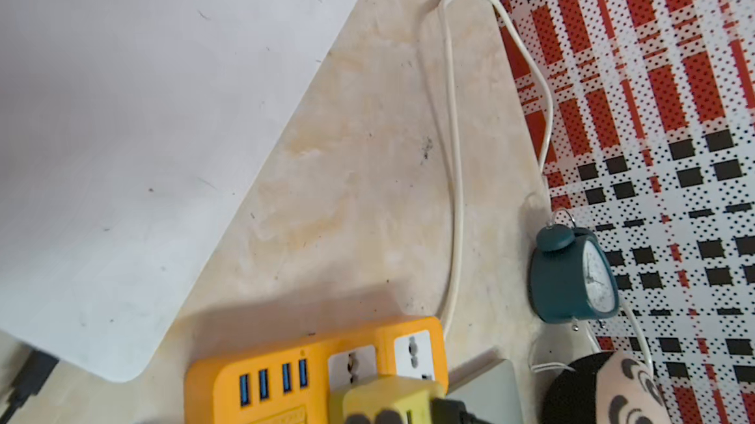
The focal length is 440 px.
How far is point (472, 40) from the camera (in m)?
0.460
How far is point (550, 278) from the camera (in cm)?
42.9
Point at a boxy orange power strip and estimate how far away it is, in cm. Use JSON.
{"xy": [260, 397], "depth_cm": 19.9}
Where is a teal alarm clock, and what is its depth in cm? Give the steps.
Location: (573, 291)
Opposite edges: (528, 276), (609, 268)
Apparent span = √((609 − 528)² + (276 − 268)²) = 81 px
Real span ≈ 8.3 cm
Depth = focal length × real span ÷ apparent span = 440 × 8.3 ÷ 81 = 45.1 cm
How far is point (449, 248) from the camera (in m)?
0.371
